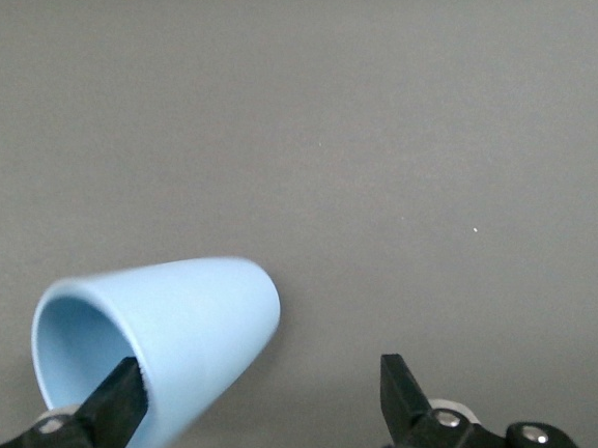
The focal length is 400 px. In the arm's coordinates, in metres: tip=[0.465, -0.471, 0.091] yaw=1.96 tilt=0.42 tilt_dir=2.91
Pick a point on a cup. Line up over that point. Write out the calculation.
Cup: at (196, 318)
Spot straight below the gripper: (247, 371)
Error right in the picture ≈ -0.028 m
Error up in the picture ≈ 0.026 m
Picture right, in the arm's axes = (cos(yaw), sin(yaw)) = (cos(1.96), sin(1.96)) = (-0.379, 0.925)
Picture up, in the arm's axes = (-sin(yaw), cos(yaw)) = (-0.925, -0.379)
Move = error right × picture right + error up × picture up = -0.028 × (-0.379, 0.925) + 0.026 × (-0.925, -0.379) = (-0.013, -0.036) m
Goal = tip + move = (0.465, -0.471) + (-0.013, -0.036) = (0.452, -0.507) m
Distance to move = √((-0.013)² + (-0.036)²) = 0.038 m
Already lined up (within 0.02 m)? 0.038 ≥ 0.02, so no
